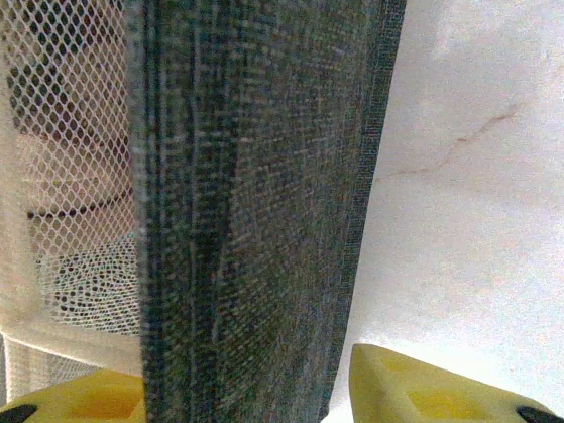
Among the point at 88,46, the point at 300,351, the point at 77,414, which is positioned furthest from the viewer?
the point at 88,46

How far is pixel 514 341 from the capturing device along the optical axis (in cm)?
12.7

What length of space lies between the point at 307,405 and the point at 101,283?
2.76 inches

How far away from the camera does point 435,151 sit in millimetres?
121

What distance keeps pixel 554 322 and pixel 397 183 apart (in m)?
0.063

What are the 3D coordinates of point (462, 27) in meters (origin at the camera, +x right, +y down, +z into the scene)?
(0.049, -0.050, 0.110)

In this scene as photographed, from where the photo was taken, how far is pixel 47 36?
0.338 ft

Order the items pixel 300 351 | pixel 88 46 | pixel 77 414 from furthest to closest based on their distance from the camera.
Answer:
pixel 88 46, pixel 300 351, pixel 77 414

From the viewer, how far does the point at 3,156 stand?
0.087m

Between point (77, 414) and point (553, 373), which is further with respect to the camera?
point (553, 373)

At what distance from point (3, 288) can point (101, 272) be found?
1.23 inches

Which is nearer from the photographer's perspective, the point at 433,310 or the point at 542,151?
the point at 542,151

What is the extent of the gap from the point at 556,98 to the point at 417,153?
0.037 m

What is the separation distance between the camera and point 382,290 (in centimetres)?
14.0

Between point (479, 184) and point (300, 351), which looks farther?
point (479, 184)

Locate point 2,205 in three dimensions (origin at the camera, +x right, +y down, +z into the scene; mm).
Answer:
(-63, -1, 87)

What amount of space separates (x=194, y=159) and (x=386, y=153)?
0.098 meters

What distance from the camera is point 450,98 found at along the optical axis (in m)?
0.116

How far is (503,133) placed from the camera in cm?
11.3

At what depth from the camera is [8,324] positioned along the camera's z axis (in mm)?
89

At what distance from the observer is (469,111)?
115 mm

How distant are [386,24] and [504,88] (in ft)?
0.120

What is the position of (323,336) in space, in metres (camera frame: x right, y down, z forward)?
(0.013, 0.038, 0.120)
